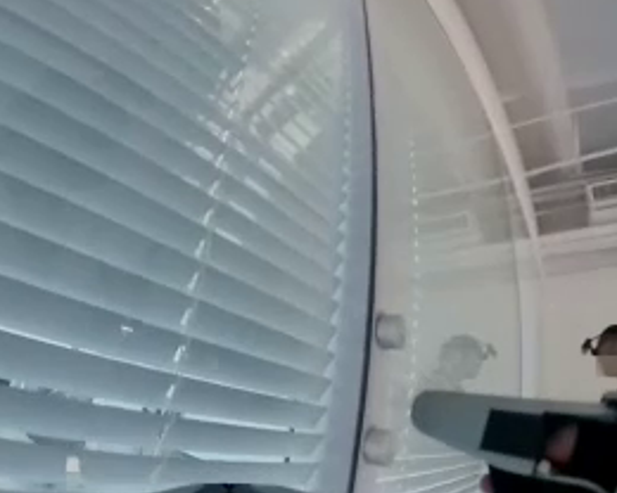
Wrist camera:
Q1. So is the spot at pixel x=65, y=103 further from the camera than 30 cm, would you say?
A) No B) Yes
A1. A

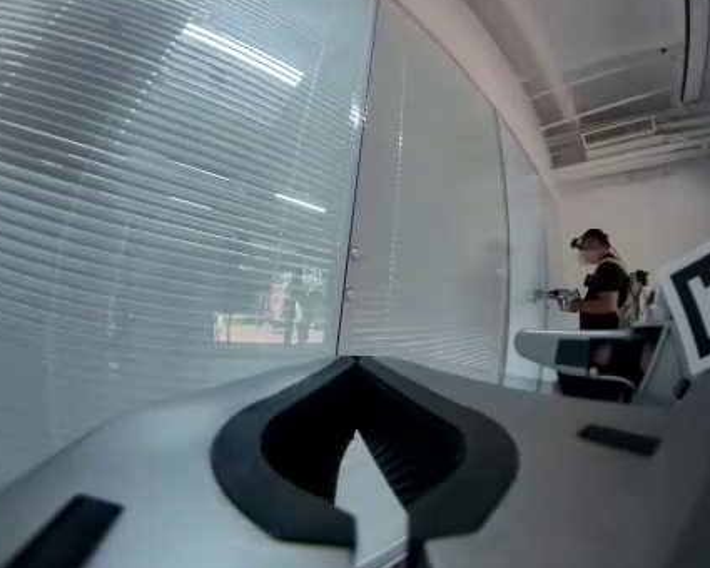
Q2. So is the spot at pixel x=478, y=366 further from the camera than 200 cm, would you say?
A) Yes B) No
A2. B

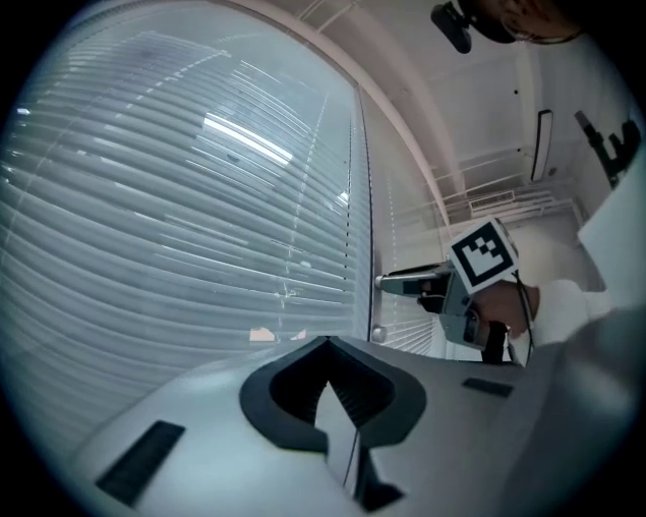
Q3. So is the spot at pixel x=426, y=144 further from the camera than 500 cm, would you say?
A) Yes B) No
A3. B

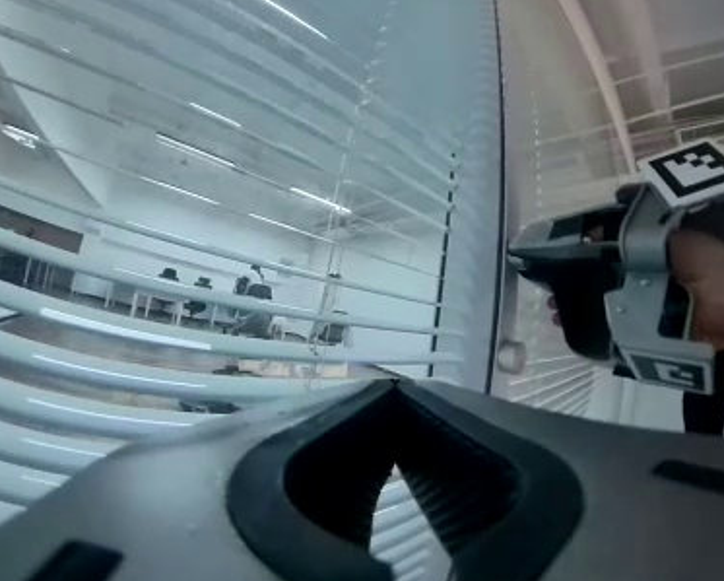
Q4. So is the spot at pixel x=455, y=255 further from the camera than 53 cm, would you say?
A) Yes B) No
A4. B

